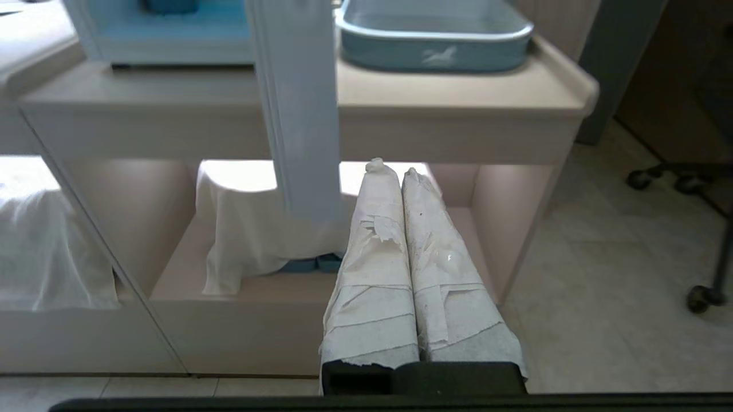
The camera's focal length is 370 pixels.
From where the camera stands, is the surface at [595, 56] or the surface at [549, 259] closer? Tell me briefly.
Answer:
The closer one is the surface at [549, 259].
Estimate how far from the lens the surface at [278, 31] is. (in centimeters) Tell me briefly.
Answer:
Depth: 20.6 cm.
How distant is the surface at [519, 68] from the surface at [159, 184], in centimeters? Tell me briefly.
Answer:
Just about 83.1 cm.
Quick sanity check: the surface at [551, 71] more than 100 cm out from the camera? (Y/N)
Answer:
N
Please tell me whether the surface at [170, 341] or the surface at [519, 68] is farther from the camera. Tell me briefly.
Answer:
the surface at [170, 341]
